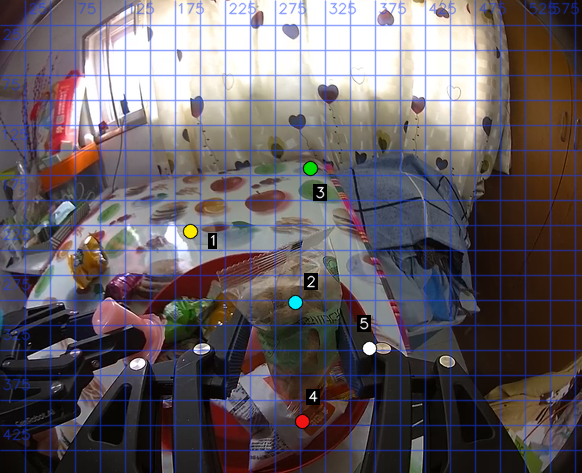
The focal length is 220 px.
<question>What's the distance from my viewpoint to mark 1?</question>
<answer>37.7 centimetres.</answer>
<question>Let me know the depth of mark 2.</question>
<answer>9.7 centimetres.</answer>
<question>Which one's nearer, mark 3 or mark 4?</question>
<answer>Mark 4.</answer>
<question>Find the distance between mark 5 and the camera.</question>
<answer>7.8 centimetres.</answer>
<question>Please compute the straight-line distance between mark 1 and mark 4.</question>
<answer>35.7 centimetres.</answer>
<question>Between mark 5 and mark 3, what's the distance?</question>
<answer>52.9 centimetres.</answer>
